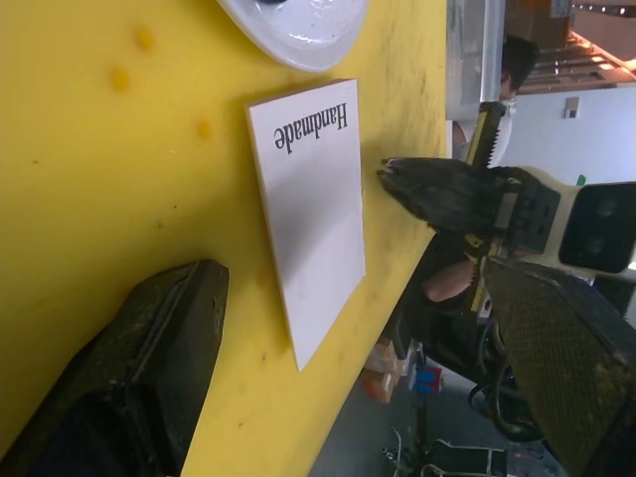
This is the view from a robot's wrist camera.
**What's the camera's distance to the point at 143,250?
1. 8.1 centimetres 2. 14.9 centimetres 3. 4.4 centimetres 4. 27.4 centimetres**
1

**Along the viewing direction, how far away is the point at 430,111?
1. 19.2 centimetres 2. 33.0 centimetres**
2

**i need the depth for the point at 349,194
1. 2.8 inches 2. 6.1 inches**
2

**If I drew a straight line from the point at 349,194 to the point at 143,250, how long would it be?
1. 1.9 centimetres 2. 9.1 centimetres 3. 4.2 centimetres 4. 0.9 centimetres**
2

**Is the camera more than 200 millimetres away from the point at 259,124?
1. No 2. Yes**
1

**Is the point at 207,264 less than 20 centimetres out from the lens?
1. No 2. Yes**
2

